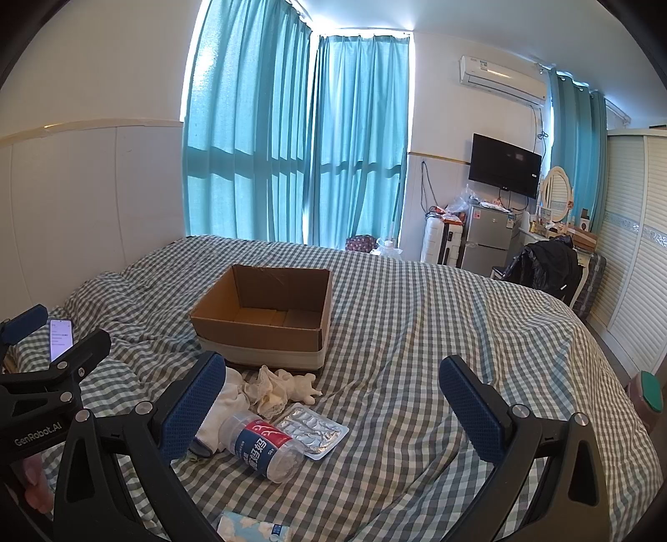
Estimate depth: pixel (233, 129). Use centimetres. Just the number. 113.6
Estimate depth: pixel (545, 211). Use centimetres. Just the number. 168.0
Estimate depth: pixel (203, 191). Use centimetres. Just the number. 108.9
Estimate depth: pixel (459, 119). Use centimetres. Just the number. 175.5
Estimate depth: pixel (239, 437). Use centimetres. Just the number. 22.7
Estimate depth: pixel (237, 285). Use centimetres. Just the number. 52.5
